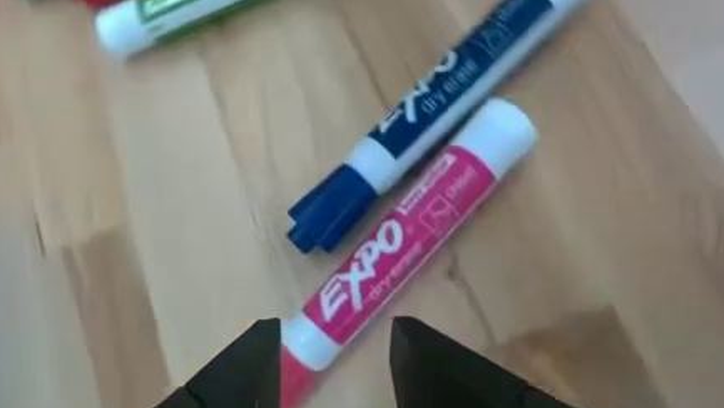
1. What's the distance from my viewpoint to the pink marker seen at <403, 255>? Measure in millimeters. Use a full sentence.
The estimated depth of the pink marker seen at <403, 255> from the camera is 149 mm.
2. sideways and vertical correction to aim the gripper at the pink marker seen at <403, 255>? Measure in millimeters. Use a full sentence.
In the wrist camera view, aligning the jaws with the pink marker seen at <403, 255> takes a move of 21 mm right and 3 mm up.
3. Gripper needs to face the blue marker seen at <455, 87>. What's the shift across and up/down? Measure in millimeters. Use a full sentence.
Centering the claw on the blue marker seen at <455, 87> means moving it 37 mm right and 46 mm up.
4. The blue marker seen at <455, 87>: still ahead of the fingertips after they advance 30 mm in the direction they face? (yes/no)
Yes
